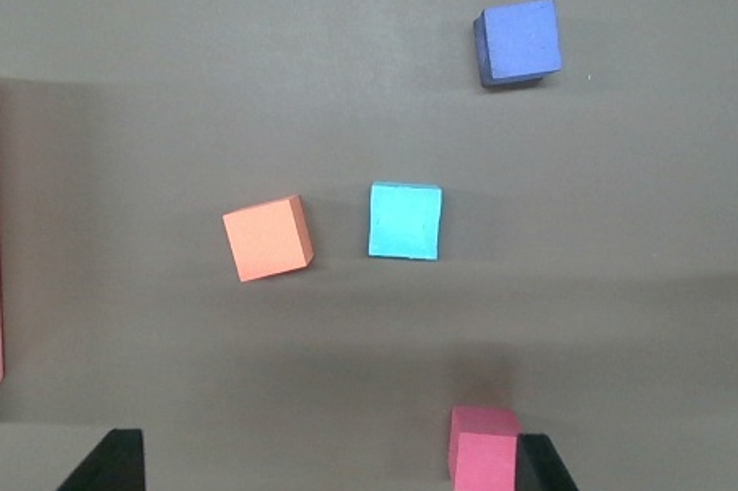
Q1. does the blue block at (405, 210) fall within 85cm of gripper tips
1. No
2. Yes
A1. 2

